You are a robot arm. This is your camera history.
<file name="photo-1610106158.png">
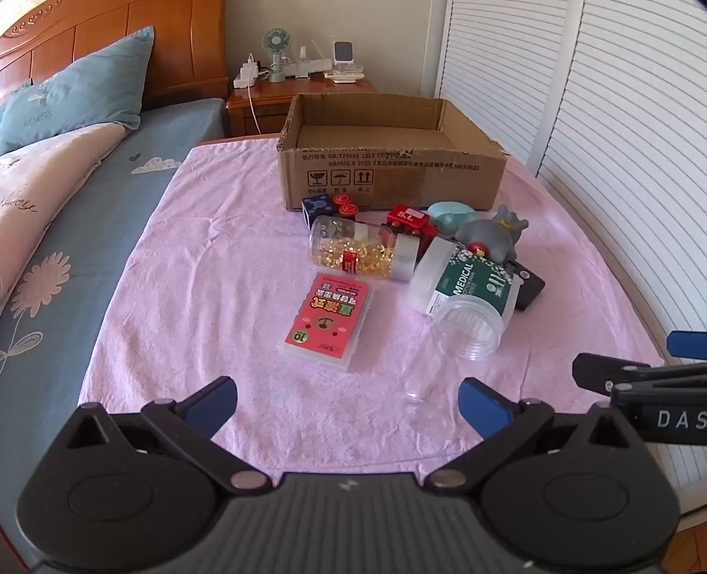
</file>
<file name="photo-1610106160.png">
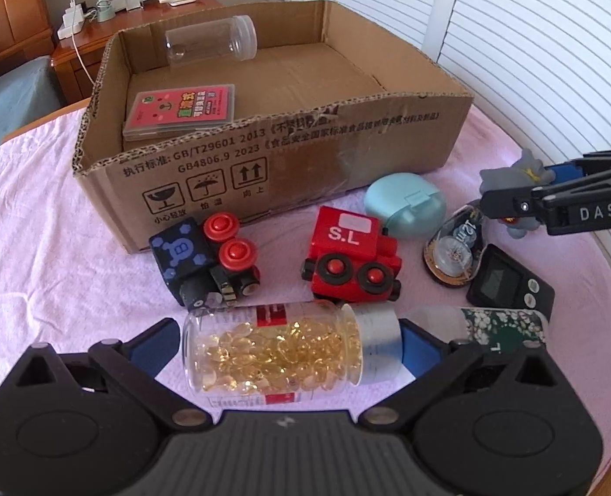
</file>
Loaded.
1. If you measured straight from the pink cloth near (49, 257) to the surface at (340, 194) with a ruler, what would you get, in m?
0.214
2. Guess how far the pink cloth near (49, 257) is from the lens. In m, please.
0.178
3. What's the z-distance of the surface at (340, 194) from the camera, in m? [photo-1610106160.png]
0.223
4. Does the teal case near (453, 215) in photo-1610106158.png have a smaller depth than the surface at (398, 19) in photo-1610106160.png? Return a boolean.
True
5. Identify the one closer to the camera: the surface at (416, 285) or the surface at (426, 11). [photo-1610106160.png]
surface at (416, 285)
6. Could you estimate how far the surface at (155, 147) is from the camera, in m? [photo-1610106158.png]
0.705
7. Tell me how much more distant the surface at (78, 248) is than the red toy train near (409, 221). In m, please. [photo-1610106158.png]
0.123
